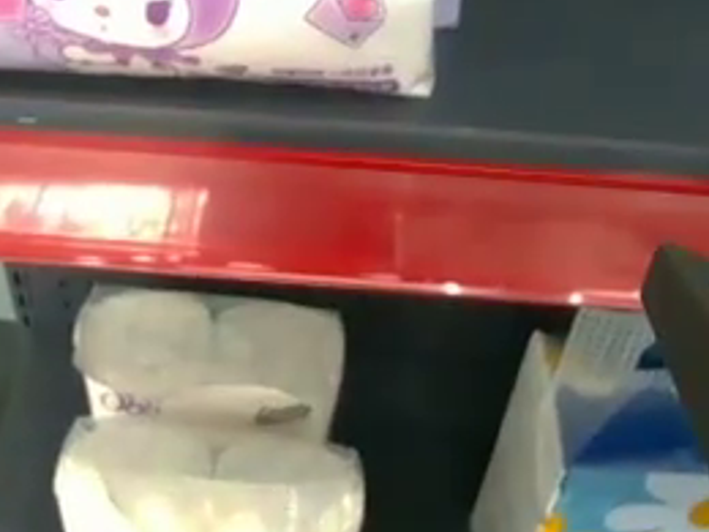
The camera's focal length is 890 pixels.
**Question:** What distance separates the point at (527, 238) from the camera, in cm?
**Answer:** 27.0 cm

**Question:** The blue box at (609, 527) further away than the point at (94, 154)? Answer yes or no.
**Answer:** Yes

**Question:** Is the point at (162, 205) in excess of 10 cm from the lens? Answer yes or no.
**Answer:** Yes

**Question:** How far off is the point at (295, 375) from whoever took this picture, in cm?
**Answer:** 54.7 cm

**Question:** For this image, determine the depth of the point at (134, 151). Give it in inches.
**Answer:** 10.2 in

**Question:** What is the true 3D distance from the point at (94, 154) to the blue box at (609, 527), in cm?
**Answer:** 36.9 cm

